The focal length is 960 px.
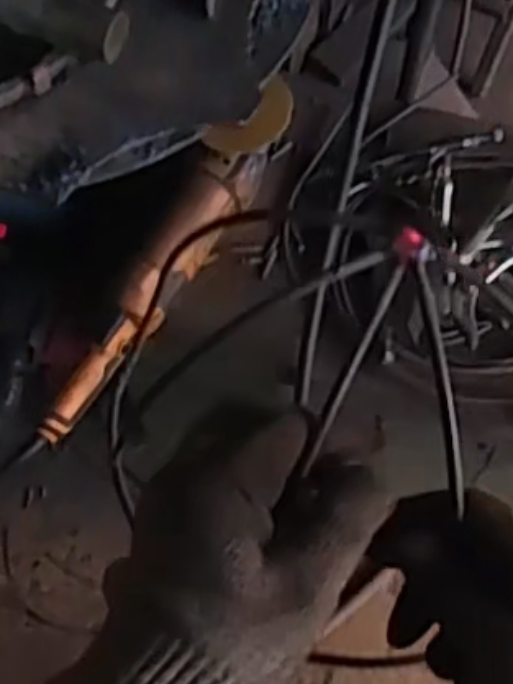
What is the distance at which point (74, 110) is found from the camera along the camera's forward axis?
0.610 meters

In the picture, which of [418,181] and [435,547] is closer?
[435,547]

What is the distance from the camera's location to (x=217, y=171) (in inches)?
35.26

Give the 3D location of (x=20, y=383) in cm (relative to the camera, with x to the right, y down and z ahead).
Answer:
(-27.0, 4.7, 108.3)

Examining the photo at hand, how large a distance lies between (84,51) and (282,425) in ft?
1.097

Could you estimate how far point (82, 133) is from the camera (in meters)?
0.599

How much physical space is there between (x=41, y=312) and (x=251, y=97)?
1.705 feet

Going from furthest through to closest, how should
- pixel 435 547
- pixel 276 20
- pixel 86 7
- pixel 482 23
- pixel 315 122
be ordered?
pixel 482 23 → pixel 315 122 → pixel 276 20 → pixel 86 7 → pixel 435 547

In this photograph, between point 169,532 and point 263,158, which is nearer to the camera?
point 169,532

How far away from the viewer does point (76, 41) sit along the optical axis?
0.593 m

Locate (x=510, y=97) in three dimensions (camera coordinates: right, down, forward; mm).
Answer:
(428, -411, 1663)

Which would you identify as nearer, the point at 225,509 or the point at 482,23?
the point at 225,509

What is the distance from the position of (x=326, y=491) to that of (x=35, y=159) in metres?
0.322

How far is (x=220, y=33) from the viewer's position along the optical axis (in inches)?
24.77

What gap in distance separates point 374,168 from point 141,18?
35.8cm

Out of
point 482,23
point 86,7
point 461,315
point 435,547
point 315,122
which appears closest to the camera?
point 435,547

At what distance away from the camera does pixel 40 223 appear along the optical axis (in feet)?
3.274

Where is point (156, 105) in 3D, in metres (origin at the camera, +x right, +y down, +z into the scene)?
(-0.063, -0.148, 0.607)

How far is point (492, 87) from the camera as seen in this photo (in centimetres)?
165.1

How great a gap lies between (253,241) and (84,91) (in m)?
0.350

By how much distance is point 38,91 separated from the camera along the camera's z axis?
60.6 centimetres

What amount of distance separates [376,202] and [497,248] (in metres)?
0.120

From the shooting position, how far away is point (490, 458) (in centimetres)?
90.4
